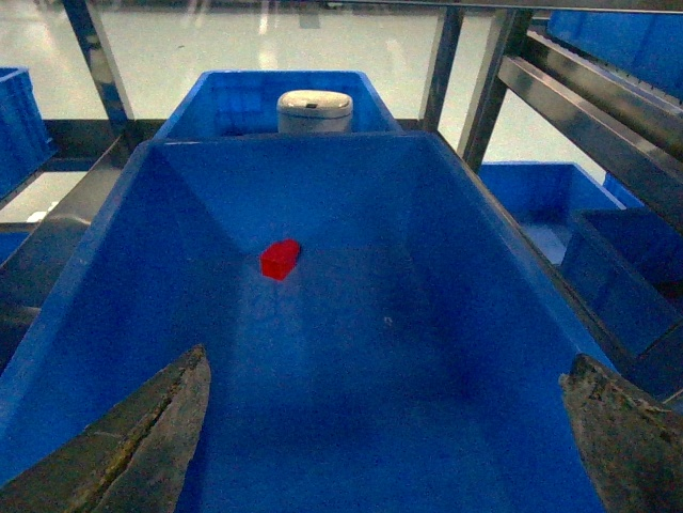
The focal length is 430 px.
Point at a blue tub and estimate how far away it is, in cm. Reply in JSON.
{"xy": [385, 382], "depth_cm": 44.7}
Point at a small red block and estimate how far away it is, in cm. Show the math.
Position in the image: (279, 259)
Endpoints: (272, 277), (285, 239)
Size in the image = sqrt((285 - 272)**2 + (277 - 239)**2) = 40 px
Real size ~ 5.7 cm
Distance = focal length * real size / size in the image = 430 * 5.7 / 40 = 61.3 cm
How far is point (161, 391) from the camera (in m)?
0.080
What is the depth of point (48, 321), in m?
0.271
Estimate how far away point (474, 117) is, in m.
0.941
